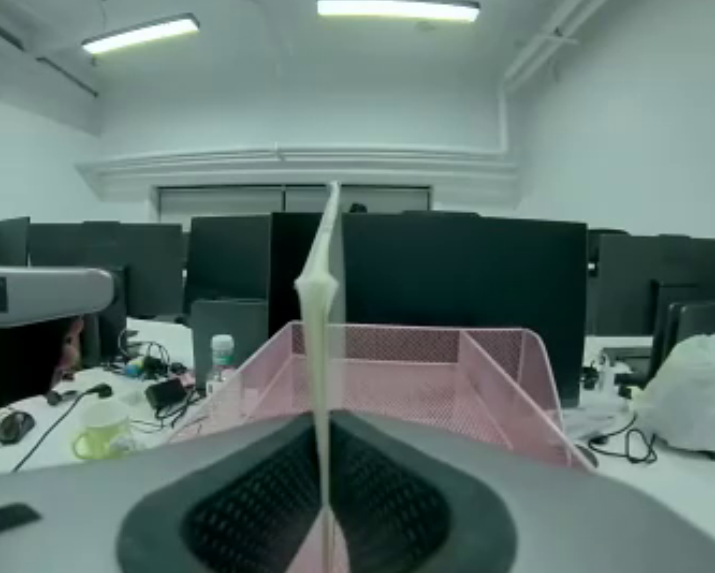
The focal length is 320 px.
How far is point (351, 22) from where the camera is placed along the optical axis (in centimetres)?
254.6

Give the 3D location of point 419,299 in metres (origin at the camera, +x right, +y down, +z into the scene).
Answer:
(0.096, 0.021, 0.498)

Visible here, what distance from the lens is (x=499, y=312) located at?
1.630 ft

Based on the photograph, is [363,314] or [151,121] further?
[151,121]

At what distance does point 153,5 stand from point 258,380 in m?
3.601

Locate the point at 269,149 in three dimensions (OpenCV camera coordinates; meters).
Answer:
(-0.846, -1.316, 2.864)

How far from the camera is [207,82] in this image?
3024 millimetres

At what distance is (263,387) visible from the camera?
32.2cm

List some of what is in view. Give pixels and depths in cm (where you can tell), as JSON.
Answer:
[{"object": "notebook", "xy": [320, 312]}, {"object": "organizer", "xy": [473, 376], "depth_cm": 36.0}]

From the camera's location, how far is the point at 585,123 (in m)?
2.239

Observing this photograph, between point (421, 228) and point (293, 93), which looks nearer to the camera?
point (421, 228)

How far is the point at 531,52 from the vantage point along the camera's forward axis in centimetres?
220.3

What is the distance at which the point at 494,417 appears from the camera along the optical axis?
0.940ft

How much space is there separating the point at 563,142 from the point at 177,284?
326.4cm

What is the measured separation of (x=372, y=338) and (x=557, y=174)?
322.1 cm

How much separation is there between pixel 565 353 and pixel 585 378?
39.3cm

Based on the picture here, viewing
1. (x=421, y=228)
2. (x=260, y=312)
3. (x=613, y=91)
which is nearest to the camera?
(x=421, y=228)

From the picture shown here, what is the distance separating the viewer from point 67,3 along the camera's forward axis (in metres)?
1.638
